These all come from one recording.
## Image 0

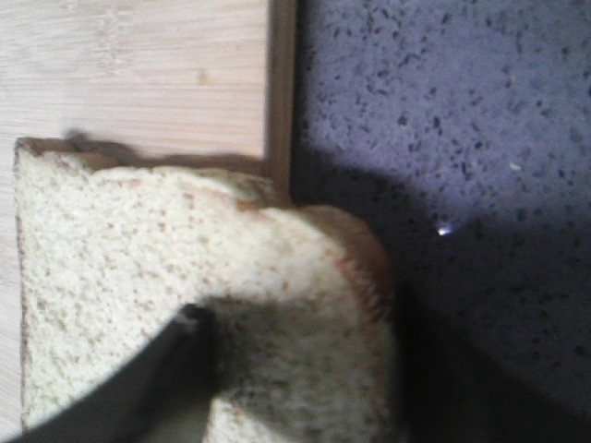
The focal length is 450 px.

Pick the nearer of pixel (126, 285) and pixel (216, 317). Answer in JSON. {"result": "pixel (216, 317)"}
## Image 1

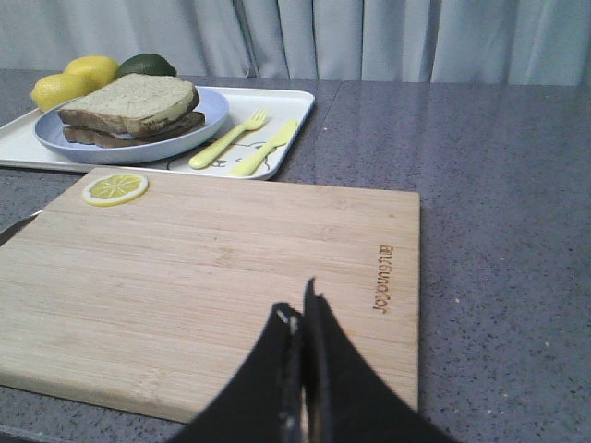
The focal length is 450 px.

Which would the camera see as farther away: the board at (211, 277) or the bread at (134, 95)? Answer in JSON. {"result": "bread"}
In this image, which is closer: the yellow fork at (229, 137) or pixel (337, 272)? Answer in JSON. {"result": "pixel (337, 272)"}
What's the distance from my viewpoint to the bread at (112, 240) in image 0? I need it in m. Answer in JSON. {"result_m": 0.143}
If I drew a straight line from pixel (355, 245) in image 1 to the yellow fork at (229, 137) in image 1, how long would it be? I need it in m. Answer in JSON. {"result_m": 0.254}
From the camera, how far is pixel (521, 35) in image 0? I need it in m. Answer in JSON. {"result_m": 0.114}
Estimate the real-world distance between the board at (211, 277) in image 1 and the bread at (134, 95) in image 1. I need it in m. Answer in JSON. {"result_m": 0.287}
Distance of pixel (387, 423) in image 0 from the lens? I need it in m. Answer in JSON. {"result_m": 0.103}
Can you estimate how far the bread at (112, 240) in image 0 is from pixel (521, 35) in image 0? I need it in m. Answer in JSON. {"result_m": 0.128}
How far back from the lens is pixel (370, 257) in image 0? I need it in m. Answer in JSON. {"result_m": 0.104}
